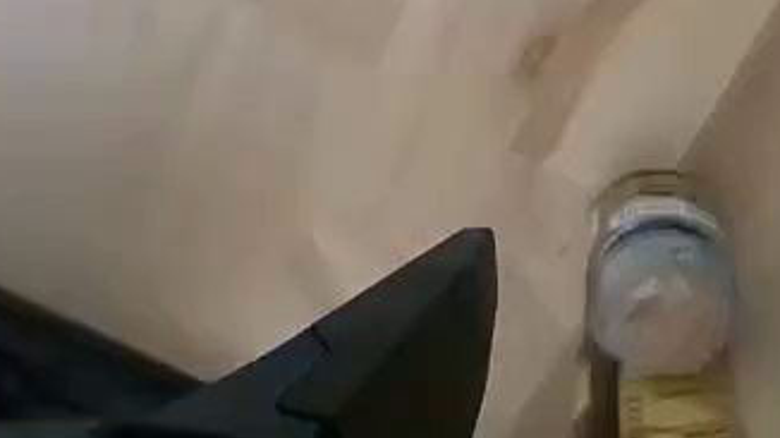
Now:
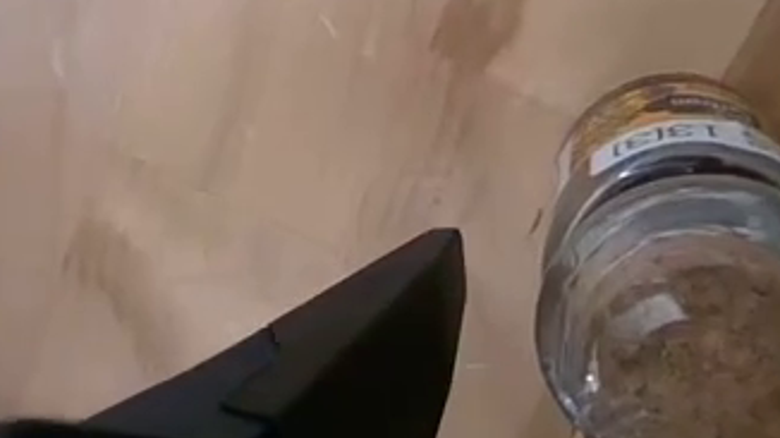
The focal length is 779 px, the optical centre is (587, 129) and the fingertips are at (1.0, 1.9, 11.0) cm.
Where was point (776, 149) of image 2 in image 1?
[708, 217]
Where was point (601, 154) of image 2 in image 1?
[609, 216]
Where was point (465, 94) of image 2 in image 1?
[531, 176]
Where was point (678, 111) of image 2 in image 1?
[657, 194]
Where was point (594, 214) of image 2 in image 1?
[612, 247]
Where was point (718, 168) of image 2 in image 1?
[677, 227]
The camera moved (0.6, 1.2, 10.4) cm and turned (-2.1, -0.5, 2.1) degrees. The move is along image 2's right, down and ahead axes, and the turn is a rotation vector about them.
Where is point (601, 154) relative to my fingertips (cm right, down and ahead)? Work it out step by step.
In image 1: (609, 216)
Lens distortion: small
With the camera's turn undone = (609, 216) rotated by (2.1, 0.5, -2.1) degrees = (618, 186)
Shift in y = 186 - 154 = 32 px
Pixels from centre = 186 - 129 = 57 px
Depth = (focal length × move down - pixels from centre × move ahead) / shift = (779 × 1.2 - 57 × 10.4) / 32 = (934.8 - 592.8) / 32 = 342 / 32 = 10.7 cm
Right of the camera = (x - centre x) × depth / focal length = (601 - 587) × 10.7 / 779 = 0.2 cm
Down from the camera = (y - centre y) × depth / focal length = (154 - 129) × 10.7 / 779 = 0.3 cm
From the fingertips = (right, down, depth) - fingertips = (0.2, 0.3, 10.7) - (1.0, 1.9, 11.0) = (-0.8, -1.6, -0.3) cm
Between the fingers? maybe
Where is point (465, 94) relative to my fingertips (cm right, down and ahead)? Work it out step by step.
In image 1: (531, 176)
Lens distortion: small
With the camera's turn undone = (531, 176) rotated by (2.1, 0.5, -2.1) degrees = (539, 149)
Shift in x = 539 - 465 = 74 px
Pixels from centre = 539 - 587 = -48 px
Depth = (focal length × move right - pixels from centre × move ahead) / shift = (779 × 0.6 - (-48) × 10.4) / 74 = (467.4 - (-499.2)) / 74 = 966.6 / 74 = 13.1 cm
Right of the camera = (x - centre x) × depth / focal length = (465 - 587) × 13.1 / 779 = -2.1 cm
Down from the camera = (y - centre y) × depth / focal length = (94 - 129) × 13.1 / 779 = -0.6 cm
From the fingertips = (right, down, depth) - fingertips = (-2.1, -0.6, 13.1) - (1.0, 1.9, 11.0) = (-3.1, -2.5, 2.1) cm
Between the fingers? no
